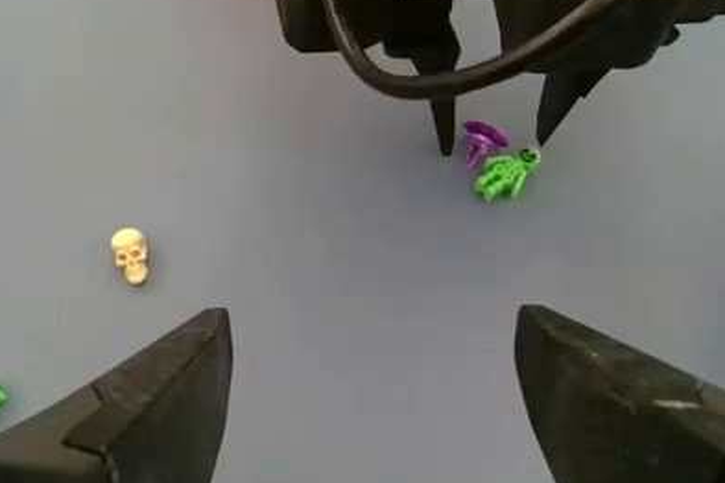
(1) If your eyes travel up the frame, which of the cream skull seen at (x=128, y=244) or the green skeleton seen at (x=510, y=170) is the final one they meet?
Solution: the green skeleton
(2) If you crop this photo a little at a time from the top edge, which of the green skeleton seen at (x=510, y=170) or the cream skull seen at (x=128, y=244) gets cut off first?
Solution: the green skeleton
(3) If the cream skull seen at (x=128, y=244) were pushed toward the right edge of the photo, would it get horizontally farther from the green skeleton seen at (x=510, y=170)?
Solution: no
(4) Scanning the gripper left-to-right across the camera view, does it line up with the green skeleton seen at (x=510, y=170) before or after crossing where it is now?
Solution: after
